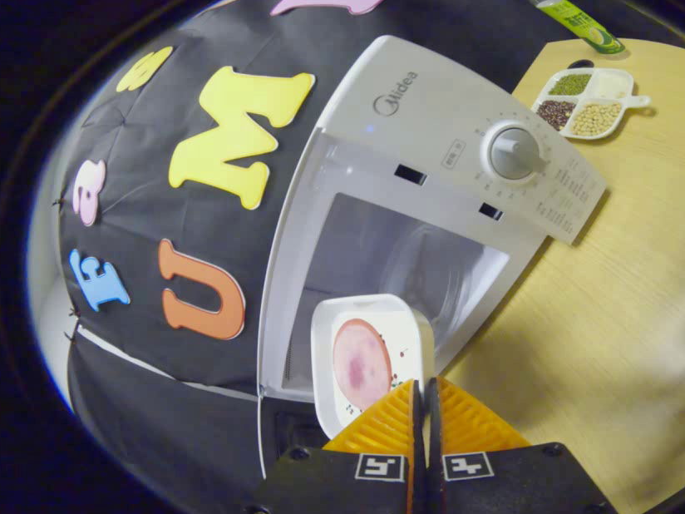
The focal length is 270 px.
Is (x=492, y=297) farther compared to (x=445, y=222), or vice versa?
(x=492, y=297)

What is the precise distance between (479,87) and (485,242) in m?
0.153

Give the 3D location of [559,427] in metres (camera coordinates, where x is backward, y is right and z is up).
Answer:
(-0.128, 0.180, -0.176)

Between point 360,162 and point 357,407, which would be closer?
point 360,162

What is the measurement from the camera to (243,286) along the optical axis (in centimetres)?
64.6

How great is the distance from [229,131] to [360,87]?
1.762 ft

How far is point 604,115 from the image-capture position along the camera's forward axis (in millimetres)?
142

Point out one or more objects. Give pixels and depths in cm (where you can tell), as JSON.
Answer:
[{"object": "plate", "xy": [367, 358], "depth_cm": 19.4}, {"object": "wooden table", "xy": [671, 263]}]

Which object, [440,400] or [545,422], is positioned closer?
[440,400]

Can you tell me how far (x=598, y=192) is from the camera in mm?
142

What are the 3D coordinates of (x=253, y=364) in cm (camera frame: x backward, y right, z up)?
(-78.5, -31.7, -38.4)

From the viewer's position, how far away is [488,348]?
26.4 cm

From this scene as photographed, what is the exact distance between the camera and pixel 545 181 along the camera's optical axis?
0.463ft

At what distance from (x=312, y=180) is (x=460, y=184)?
0.096m

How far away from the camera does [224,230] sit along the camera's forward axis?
22.75 inches

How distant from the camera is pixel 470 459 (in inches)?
1.88

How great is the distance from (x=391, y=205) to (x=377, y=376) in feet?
0.470

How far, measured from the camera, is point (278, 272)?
211 mm
